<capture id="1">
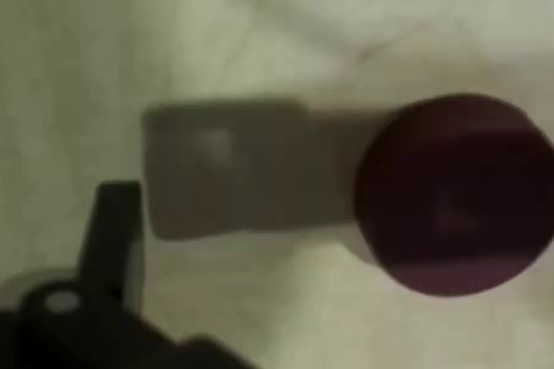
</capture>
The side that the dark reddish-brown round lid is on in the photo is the right.
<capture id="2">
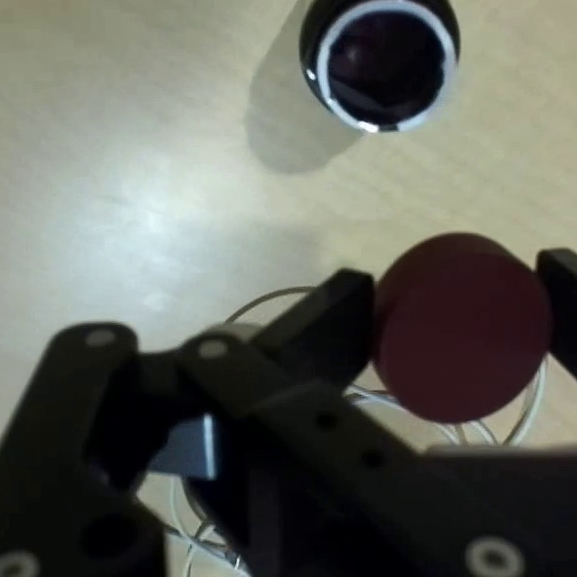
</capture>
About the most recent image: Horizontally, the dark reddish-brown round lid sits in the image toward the right.
